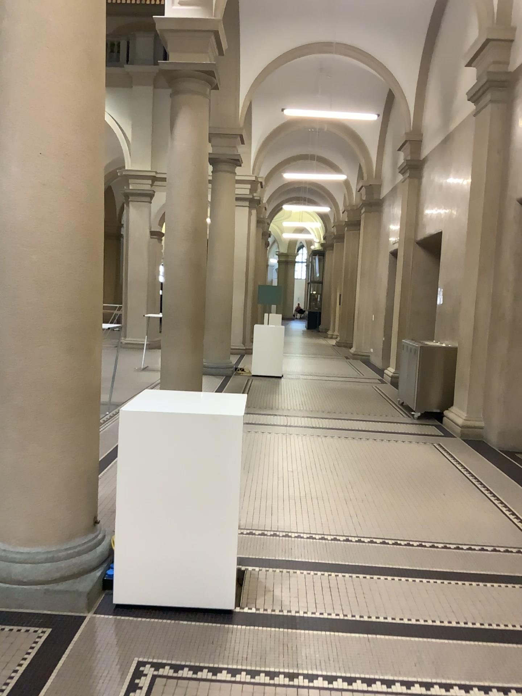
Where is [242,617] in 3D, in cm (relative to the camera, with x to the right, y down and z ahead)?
(-9, 135, 283)

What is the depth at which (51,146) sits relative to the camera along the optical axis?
2.76 metres

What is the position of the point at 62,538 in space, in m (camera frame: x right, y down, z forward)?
(-1.02, 1.02, 2.99)

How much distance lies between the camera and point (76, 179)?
2826mm

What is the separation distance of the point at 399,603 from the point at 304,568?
582mm

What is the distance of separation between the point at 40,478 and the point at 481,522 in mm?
3051

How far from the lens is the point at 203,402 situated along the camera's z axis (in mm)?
2895

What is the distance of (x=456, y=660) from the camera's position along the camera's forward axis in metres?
2.56

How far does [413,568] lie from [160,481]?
167 centimetres

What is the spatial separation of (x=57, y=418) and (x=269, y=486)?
230cm

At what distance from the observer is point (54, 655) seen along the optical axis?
2.46m

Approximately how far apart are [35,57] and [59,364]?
1450mm

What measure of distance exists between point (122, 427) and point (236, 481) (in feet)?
2.01

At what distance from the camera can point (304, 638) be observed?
2.67m

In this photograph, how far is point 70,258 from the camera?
2834mm

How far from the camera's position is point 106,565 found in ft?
10.0

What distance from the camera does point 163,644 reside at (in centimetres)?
260

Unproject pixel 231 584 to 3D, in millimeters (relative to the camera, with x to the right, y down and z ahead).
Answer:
(-144, 1216, 2891)
